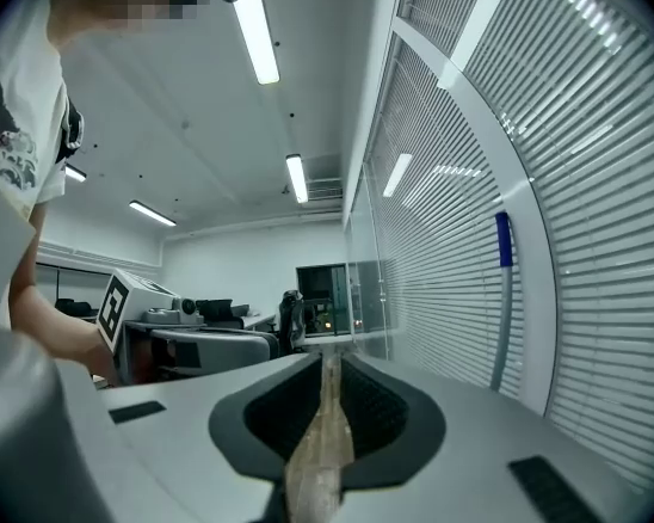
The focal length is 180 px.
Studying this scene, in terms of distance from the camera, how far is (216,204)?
12.877 feet

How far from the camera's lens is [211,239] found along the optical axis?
13.693ft

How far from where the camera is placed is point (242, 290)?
13.377 feet

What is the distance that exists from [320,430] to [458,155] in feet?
6.645

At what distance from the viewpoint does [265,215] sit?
4.170 metres

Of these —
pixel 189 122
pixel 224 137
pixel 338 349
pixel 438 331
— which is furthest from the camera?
pixel 338 349

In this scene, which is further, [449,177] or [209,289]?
[209,289]

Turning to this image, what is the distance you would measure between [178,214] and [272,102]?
12.323 feet

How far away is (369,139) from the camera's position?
1.372m

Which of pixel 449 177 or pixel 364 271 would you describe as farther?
pixel 364 271

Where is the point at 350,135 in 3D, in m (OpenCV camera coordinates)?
(0.300, -1.641, 2.067)

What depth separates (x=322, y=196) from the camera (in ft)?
12.479

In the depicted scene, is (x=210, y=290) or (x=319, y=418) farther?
(x=210, y=290)

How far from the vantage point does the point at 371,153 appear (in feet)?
4.874

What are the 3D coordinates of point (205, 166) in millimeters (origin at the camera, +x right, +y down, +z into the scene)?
(-2223, -1753, 2738)

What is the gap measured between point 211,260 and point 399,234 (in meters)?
4.515

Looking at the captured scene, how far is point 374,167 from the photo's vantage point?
1.467m

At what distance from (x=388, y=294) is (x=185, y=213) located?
5075 millimetres

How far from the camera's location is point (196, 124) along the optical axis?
1.925 meters

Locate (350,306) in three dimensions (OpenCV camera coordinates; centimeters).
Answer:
(54.8, 105.4, 413.7)

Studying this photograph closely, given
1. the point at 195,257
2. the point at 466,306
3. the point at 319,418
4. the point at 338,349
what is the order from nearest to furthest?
the point at 466,306 < the point at 319,418 < the point at 338,349 < the point at 195,257

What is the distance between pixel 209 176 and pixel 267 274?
8.091 ft

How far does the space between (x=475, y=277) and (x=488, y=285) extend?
0.060m
